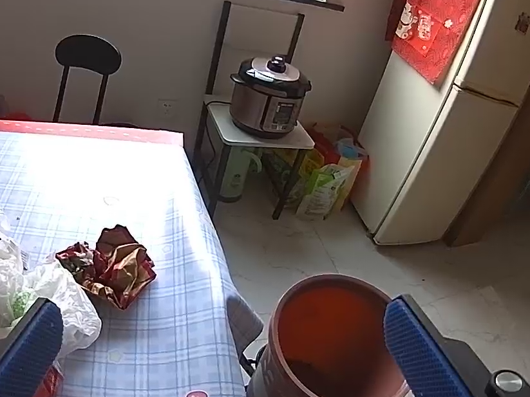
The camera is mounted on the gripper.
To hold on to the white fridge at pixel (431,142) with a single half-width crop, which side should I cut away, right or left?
Left.
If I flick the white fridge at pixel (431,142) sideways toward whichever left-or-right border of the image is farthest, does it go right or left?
Left.
